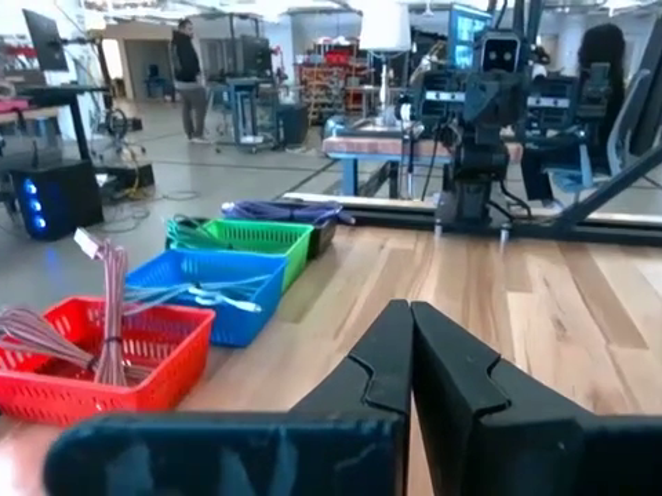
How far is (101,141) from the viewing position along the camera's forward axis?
14.968 ft

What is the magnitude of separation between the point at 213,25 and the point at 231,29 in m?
0.25

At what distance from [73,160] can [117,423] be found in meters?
4.14

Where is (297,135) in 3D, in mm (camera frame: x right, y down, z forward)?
(-391, -1345, 5416)

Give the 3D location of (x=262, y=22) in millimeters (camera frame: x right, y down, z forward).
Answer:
(-741, -2486, 5004)

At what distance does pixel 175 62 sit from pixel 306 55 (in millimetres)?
1452

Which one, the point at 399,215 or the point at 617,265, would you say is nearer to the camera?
the point at 617,265

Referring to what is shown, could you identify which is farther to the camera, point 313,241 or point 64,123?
point 64,123

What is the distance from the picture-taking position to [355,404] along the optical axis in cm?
6.0

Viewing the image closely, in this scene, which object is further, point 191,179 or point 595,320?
point 191,179

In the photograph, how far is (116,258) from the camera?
0.41 metres

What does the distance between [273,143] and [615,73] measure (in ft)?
14.09

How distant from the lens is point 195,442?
3.5 centimetres

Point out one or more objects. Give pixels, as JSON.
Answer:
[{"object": "pink cable", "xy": [113, 301]}]

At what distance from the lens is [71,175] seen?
3428mm

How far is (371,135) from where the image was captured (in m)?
1.91

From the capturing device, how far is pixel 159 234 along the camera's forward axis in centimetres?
334.1

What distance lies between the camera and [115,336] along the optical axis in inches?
14.90
